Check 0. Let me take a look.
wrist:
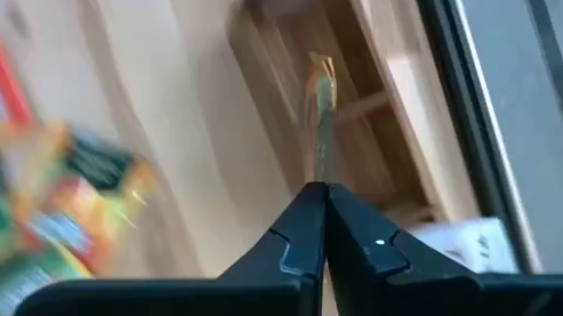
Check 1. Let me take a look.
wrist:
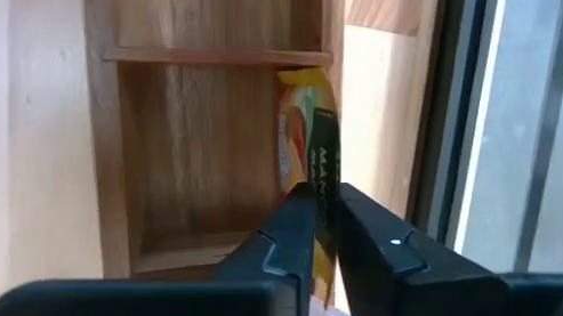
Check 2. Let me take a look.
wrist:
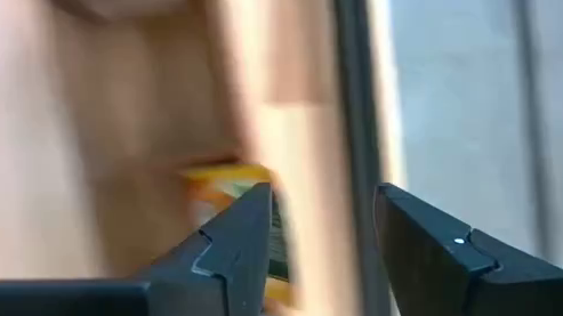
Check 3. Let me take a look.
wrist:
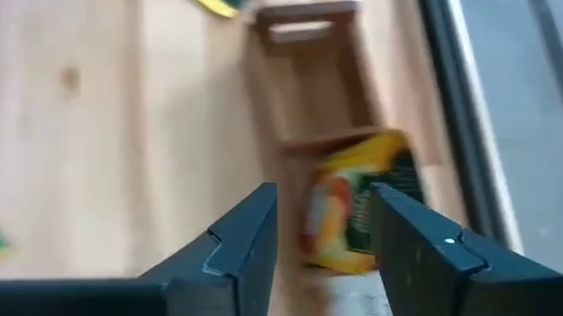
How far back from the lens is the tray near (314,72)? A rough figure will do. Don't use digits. twenty-eight centimetres
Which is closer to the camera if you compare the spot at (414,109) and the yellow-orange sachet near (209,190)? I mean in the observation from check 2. the yellow-orange sachet near (209,190)
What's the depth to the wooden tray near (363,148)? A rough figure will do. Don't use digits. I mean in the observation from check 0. twenty-seven centimetres
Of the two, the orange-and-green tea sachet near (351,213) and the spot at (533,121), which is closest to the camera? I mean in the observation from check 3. the orange-and-green tea sachet near (351,213)
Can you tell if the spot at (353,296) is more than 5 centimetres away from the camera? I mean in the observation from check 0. yes
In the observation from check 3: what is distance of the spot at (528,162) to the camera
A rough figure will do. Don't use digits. one hundred twenty-nine centimetres
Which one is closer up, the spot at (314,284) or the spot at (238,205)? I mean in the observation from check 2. the spot at (238,205)
